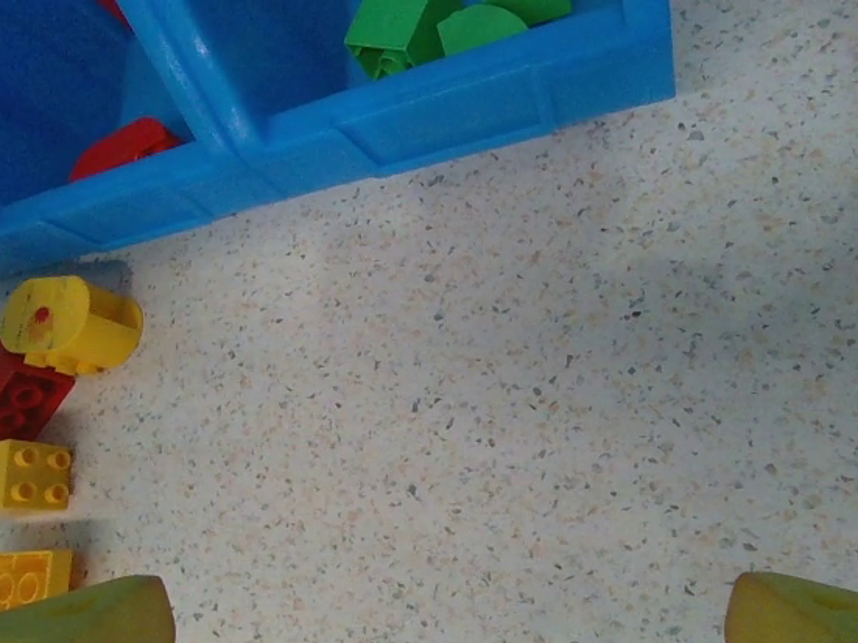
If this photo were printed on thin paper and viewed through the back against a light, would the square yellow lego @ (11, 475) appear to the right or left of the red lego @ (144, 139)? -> right
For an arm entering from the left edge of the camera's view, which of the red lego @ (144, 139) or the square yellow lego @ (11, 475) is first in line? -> the square yellow lego
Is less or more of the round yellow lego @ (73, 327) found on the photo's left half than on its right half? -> more
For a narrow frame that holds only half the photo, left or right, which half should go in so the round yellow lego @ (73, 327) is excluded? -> right
